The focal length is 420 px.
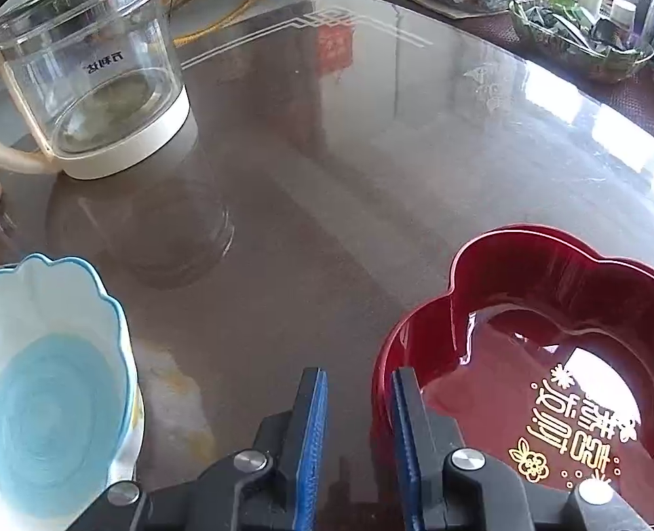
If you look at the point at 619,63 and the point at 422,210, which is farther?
the point at 619,63

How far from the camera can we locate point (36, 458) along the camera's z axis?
0.596 ft

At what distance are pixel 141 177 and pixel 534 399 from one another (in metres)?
0.32

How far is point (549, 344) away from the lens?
18.3 centimetres

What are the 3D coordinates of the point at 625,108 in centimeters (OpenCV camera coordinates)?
(42.1, -23.0, 45.3)

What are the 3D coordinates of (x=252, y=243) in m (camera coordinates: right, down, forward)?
(-0.049, -0.014, 0.269)

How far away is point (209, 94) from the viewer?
0.39 metres

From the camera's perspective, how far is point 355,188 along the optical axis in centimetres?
29.1

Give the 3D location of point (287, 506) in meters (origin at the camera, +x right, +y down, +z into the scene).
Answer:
(-0.008, 0.044, 0.067)

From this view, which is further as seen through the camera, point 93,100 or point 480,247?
point 93,100

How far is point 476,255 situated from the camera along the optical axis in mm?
184

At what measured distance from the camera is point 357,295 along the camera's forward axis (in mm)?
241

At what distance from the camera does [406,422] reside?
0.300ft

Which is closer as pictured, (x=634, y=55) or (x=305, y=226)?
(x=305, y=226)

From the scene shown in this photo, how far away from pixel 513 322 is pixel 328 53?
0.36m

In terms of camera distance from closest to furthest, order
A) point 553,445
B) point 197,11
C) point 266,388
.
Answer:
1. point 553,445
2. point 266,388
3. point 197,11

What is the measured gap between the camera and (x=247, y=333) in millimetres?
232

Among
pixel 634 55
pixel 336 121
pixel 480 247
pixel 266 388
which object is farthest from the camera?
pixel 634 55

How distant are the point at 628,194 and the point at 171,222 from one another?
356 millimetres

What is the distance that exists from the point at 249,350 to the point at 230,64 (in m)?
0.34

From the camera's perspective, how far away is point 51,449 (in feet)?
0.61

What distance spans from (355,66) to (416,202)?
0.20 metres

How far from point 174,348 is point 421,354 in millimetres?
142
